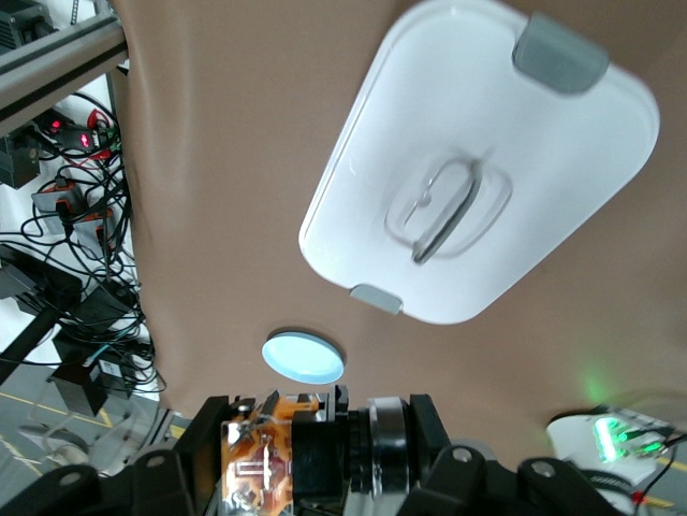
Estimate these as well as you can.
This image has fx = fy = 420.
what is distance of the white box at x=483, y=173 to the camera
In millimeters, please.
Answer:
About 367mm.
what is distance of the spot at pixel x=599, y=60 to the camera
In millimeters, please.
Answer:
About 289mm.
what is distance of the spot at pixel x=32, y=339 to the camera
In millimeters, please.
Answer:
About 888mm.
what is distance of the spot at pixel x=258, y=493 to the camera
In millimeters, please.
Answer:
About 138mm.
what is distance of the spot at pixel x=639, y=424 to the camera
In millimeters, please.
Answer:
About 816mm.
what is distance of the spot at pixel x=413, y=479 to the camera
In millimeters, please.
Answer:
About 139mm.
